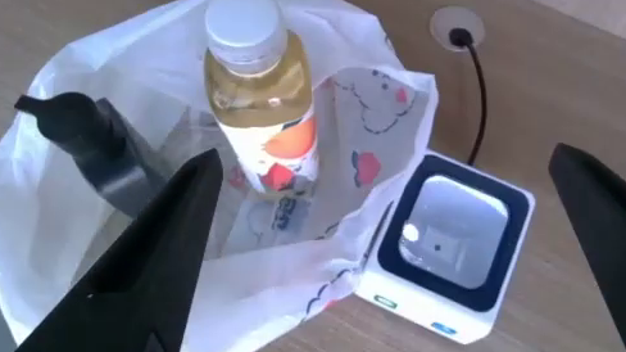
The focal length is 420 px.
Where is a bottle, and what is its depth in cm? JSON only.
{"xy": [257, 68], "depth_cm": 21.9}
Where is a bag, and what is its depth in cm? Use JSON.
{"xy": [21, 192], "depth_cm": 29.7}
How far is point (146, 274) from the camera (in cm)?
7.6
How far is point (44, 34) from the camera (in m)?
0.42
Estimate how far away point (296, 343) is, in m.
0.32
